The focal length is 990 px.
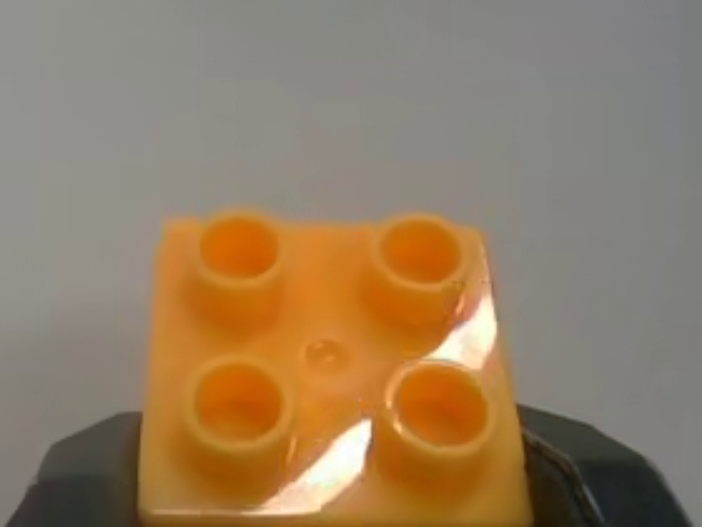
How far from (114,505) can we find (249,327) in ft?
0.067

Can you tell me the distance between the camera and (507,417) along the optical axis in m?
0.084

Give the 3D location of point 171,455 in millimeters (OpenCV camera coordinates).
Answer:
(-15, 16, 78)

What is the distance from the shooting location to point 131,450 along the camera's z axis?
8.4 cm

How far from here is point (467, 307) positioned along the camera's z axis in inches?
3.55

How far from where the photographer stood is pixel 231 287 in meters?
0.085

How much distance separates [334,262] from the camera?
0.302 feet

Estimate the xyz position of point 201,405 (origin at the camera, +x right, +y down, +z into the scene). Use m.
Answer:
(-0.012, 0.011, 0.078)

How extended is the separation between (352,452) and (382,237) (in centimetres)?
2.0

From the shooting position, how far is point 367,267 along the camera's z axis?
0.089m

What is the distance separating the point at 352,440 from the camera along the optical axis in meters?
0.081

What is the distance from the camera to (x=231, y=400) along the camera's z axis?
8.0cm

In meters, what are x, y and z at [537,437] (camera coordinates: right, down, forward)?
(0.016, 0.015, 0.086)

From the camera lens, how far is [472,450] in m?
0.076
